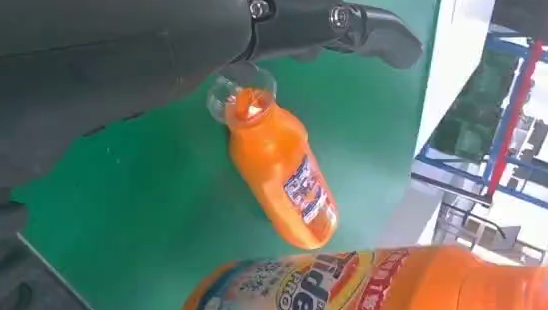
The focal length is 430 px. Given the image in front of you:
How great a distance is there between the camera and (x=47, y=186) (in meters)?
0.275

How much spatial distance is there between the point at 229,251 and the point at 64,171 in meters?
0.233

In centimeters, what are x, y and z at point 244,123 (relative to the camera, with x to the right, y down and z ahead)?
(-2.4, -2.7, 37.5)

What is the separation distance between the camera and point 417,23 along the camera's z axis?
748 millimetres

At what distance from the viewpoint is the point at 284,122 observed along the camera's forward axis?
1.318 feet

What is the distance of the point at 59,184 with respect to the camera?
0.282 meters

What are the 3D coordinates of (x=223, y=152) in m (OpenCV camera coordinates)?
(-0.047, -0.002, 0.419)

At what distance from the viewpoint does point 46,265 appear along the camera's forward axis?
0.290m

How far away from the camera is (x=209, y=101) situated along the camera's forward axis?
1.236 feet

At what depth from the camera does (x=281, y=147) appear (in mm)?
401

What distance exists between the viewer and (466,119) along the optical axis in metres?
2.640

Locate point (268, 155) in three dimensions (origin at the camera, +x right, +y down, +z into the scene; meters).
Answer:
(-0.004, 0.001, 0.397)

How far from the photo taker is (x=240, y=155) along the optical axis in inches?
15.91
